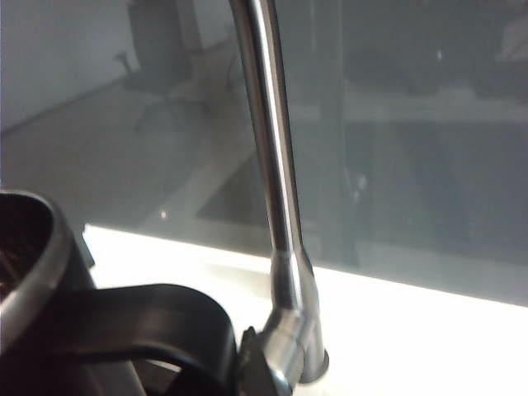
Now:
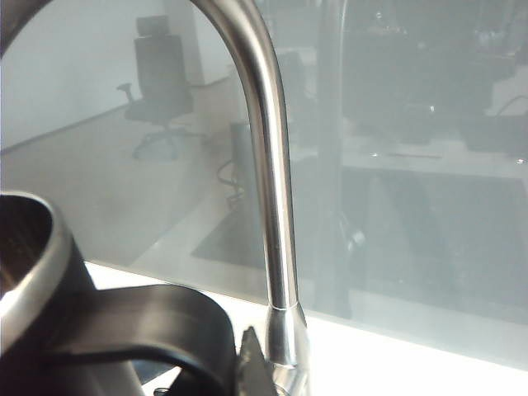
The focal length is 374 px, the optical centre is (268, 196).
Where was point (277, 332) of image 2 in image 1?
[283, 279]
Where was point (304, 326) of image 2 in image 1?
[311, 274]
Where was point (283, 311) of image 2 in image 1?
[288, 257]
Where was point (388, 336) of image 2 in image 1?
[398, 281]
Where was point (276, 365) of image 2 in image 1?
[284, 312]
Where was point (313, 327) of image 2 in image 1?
[320, 277]
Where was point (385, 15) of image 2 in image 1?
out of view
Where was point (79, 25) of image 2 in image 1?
out of view
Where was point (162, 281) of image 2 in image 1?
[167, 240]
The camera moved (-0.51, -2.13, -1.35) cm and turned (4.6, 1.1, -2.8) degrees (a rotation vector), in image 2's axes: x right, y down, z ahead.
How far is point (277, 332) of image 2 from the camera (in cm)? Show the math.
Same point in image 1: (283, 279)
Lens distortion: small
Without the rotation = (283, 279) rotated by (-4.6, -1.1, 2.8) degrees = (271, 312)
Parallax in y = 312 - 332 = -20 px
Pixels from centre = 312 - 196 = 116 px
Depth = (focal length · move down - pixels from centre · move ahead) / parallax = (374 · (-2.13) - 116 · (-1.35)) / (-20) = (-796.62 - (-156.6)) / (-20) = -640.02 / (-20) = 32.0 cm
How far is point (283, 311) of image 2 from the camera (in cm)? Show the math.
Same point in image 1: (288, 257)
Lens distortion: small
Without the rotation = (288, 257) rotated by (-4.6, -1.1, 2.8) degrees = (277, 289)
Parallax in y = 289 - 311 = -22 px
Pixels from centre = 289 - 196 = 93 px
Depth = (focal length · move down - pixels from centre · move ahead) / parallax = (374 · (-2.13) - 93 · (-1.35)) / (-22) = (-796.62 - (-125.55)) / (-22) = -671.07 / (-22) = 30.5 cm
